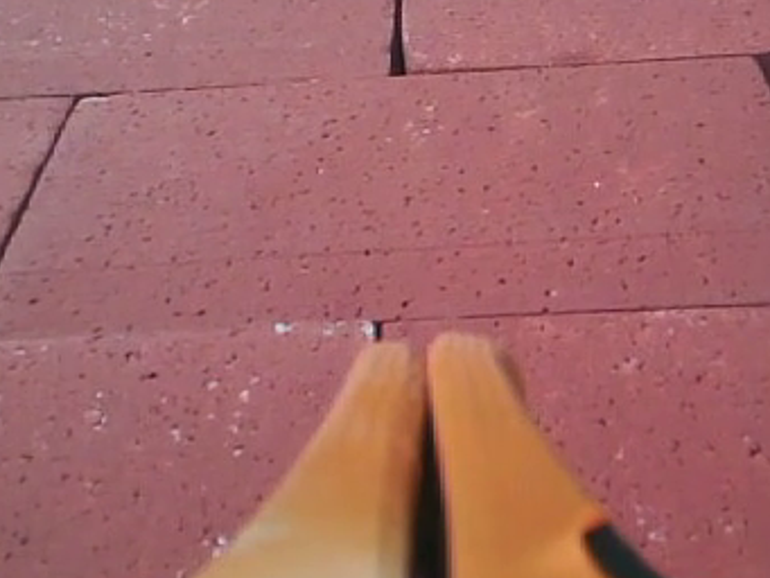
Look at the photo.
(1) tcp to the red brick seen at (617,186) along the approach axis, how far
A: 203 mm B: 42 mm C: 444 mm D: 92 mm
Solution: A
(2) In which lateral direction, left or right, does the red brick seen at (617,186) sit relative to the gripper?
A: right B: left
Solution: A
